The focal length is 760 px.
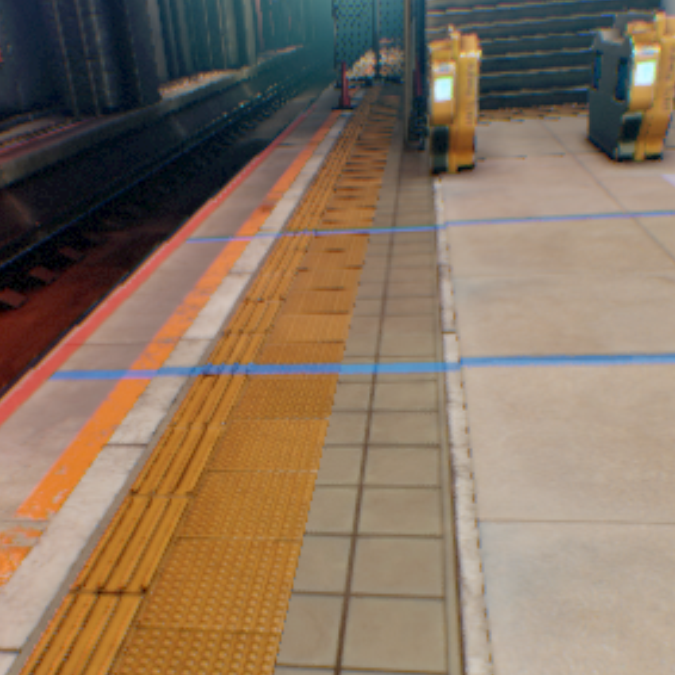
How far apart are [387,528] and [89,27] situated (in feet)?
61.5

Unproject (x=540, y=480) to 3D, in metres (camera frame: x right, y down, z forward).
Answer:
(0.81, 0.60, 3.10)

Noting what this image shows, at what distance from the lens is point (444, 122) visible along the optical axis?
8746 millimetres

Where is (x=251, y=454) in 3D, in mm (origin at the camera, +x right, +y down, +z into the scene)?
(-404, 553, 3455)

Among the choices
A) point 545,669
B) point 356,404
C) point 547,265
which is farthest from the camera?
point 547,265

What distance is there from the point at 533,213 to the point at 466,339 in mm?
3046

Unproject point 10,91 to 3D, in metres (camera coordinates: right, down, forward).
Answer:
(-7.84, -5.69, 18.75)

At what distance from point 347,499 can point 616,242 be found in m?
3.98

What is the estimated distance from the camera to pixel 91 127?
17.2m

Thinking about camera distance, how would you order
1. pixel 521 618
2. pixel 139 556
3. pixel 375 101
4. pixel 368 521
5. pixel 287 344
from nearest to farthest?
pixel 521 618, pixel 139 556, pixel 368 521, pixel 287 344, pixel 375 101

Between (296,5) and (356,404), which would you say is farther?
(296,5)

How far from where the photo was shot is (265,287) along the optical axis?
5.73 m

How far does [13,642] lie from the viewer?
7.73 feet

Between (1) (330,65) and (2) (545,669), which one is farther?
(1) (330,65)

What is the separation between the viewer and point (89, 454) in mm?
3569

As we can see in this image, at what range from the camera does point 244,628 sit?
2379 millimetres

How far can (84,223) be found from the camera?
1308cm

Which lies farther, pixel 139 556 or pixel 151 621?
pixel 139 556

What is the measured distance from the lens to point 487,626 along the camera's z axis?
2.32m

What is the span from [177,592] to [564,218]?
540cm

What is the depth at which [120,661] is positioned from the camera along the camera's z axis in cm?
225

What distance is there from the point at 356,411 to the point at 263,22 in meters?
46.3

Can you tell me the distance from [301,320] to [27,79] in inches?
688
